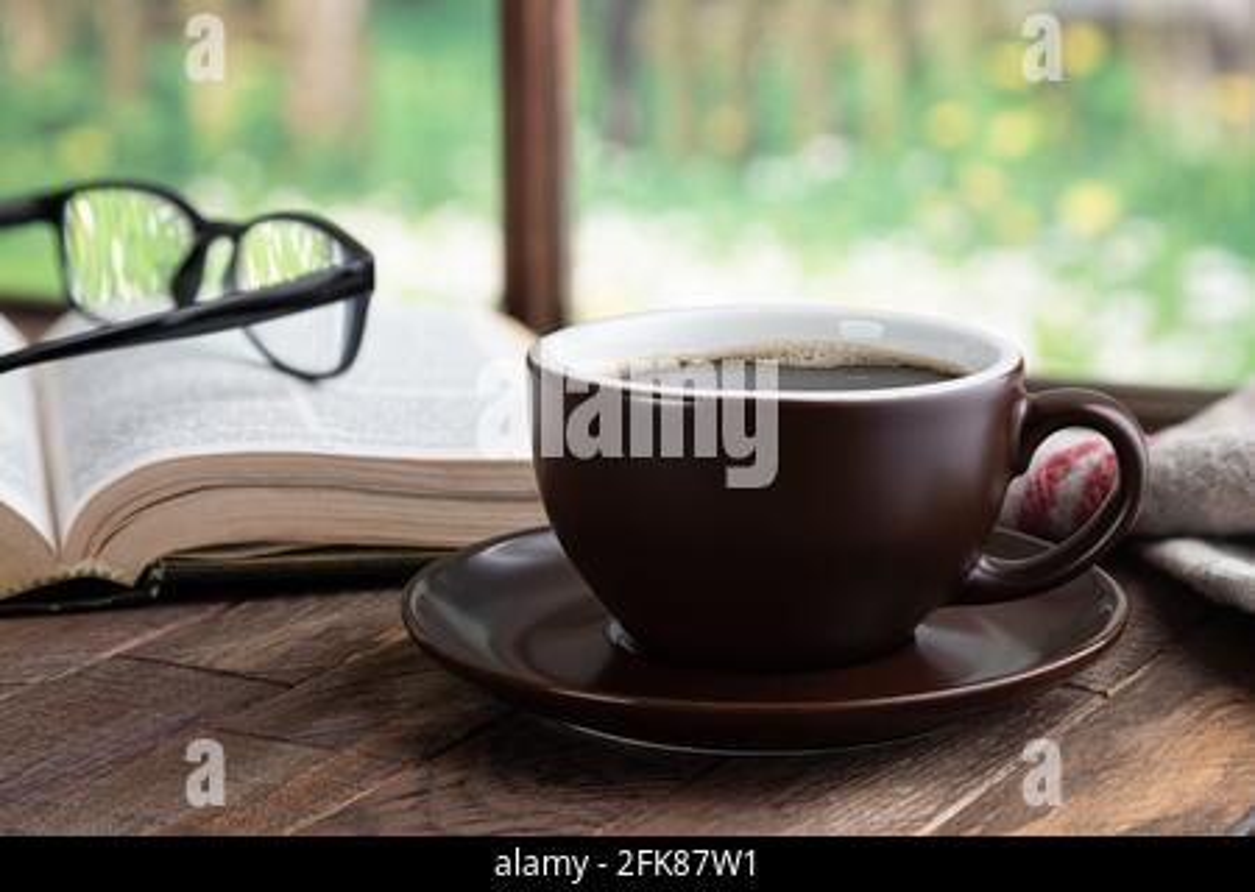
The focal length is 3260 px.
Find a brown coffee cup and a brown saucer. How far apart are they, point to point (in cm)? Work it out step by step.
Brown coffee cup: at (824, 491), depth ≈ 65.4 cm
Brown saucer: at (709, 709), depth ≈ 64.7 cm
Gap across the image ≈ 4.9 cm
Depth gap = 65.4 − 64.7 = 0.7 cm
Total distance = √(gap across the image² + depth gap²) = √(4.9² + 0.7²) = 4.9 cm
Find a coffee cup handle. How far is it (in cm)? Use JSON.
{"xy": [1097, 525], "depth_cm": 68.8}
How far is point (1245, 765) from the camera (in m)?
0.668
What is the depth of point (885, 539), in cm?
66.1
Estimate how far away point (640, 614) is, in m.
0.680
